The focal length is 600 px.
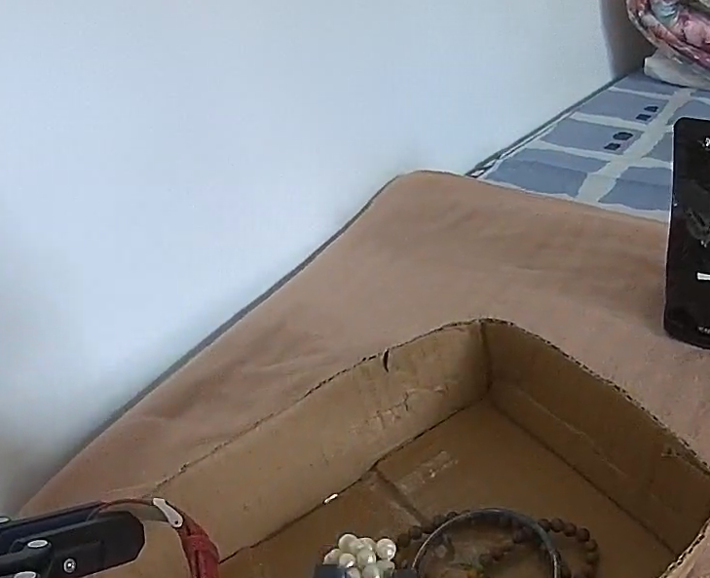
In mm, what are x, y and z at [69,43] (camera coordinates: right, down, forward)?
(-184, -173, 345)

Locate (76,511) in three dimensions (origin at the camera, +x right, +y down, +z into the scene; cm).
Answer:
(-10.8, 8.1, 20.1)

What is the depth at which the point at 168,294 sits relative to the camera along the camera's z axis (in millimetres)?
447

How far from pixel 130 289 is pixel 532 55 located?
0.630 m

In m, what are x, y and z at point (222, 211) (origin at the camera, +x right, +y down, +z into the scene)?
(-0.104, -0.064, 0.469)

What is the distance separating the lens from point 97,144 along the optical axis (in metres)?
0.379

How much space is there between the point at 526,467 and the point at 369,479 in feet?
0.275

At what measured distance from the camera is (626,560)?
9.18 inches

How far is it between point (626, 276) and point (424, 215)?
19.6 cm

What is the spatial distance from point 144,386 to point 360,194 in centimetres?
27.5

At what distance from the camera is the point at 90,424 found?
0.408 m

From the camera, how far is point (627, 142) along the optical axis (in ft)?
2.337

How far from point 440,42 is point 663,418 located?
18.68 inches

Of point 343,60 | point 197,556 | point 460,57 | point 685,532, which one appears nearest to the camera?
point 197,556

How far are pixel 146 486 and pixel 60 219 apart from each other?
7.37 inches

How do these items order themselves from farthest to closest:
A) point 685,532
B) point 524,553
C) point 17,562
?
1. point 524,553
2. point 685,532
3. point 17,562

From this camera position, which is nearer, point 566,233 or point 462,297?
point 462,297

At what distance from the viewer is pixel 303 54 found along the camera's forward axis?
0.494 metres

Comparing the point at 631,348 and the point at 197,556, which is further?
the point at 631,348

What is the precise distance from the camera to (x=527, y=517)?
247 millimetres

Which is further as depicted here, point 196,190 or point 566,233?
point 566,233

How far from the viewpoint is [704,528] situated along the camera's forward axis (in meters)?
0.181

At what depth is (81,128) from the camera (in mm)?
368
